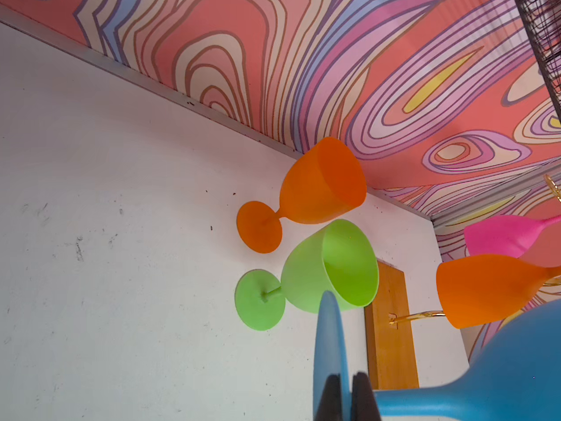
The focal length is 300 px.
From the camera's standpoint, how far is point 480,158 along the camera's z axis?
64.7 centimetres

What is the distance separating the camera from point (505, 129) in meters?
0.56

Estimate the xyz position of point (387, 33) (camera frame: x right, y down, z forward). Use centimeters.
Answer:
(15.2, -23.2, 40.7)

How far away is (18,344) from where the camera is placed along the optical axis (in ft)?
0.90

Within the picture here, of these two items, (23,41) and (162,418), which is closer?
(162,418)

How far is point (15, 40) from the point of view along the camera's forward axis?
367 millimetres

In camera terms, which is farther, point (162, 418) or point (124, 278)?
point (124, 278)

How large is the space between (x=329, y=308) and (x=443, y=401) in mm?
50

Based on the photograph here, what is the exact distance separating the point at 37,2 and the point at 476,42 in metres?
0.55

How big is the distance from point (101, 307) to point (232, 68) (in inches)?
12.76

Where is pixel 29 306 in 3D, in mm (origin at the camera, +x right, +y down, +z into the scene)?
(-199, 74, 287)

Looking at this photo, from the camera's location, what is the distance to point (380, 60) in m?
0.44

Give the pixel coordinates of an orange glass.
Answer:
(487, 291)

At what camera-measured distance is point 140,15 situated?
0.40m

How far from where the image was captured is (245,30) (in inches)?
16.16

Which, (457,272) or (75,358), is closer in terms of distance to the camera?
(75,358)

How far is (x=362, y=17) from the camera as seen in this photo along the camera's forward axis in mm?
391

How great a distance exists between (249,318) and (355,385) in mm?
318
